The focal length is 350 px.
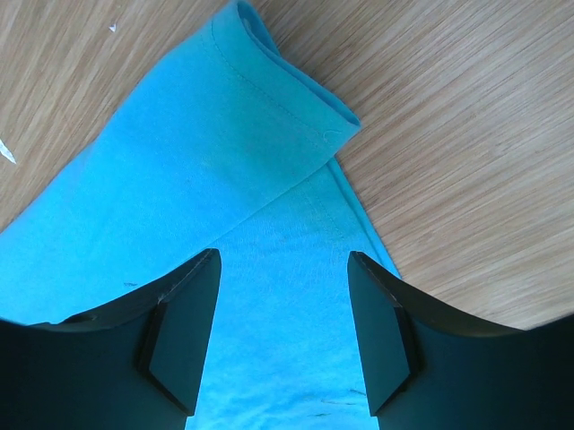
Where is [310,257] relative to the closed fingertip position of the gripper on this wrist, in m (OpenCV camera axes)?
(0.015, 0.006, 0.048)

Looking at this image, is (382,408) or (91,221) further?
(91,221)

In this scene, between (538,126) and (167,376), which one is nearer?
(167,376)

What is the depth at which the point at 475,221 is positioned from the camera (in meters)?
0.165

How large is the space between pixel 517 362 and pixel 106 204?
0.215 meters

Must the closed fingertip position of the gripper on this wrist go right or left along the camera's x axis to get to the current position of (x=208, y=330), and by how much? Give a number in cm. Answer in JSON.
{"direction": "left", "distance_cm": 2.7}

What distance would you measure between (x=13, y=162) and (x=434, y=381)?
0.257 metres

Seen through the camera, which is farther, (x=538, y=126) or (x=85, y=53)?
(x=85, y=53)

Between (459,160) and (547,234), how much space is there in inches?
2.19

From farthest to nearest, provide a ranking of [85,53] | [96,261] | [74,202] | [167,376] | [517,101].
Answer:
[96,261]
[74,202]
[85,53]
[517,101]
[167,376]

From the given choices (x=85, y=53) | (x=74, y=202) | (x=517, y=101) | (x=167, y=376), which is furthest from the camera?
(x=74, y=202)

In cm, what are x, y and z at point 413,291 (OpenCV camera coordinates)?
(3.4, 2.1, 9.7)

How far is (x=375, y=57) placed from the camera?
141 mm

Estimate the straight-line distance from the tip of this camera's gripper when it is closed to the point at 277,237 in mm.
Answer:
47

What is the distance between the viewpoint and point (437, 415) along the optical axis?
67 millimetres

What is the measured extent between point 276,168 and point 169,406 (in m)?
0.112

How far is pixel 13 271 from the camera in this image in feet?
0.878

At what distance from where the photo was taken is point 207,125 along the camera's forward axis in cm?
16.5

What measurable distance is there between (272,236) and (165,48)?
0.107m

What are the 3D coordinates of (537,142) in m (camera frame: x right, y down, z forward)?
(0.102, -0.029, 0.143)

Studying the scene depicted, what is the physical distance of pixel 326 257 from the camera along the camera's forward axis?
19.5cm

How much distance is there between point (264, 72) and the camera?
13.2 centimetres

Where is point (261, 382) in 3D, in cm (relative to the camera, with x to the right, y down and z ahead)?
(-2.1, 12.8, 26.6)

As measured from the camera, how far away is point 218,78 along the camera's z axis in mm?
144

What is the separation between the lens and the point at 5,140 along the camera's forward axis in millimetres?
207

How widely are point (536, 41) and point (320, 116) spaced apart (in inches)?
3.24

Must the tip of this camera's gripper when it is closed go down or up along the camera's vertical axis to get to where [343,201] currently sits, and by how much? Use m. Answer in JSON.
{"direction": "up", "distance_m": 0.025}
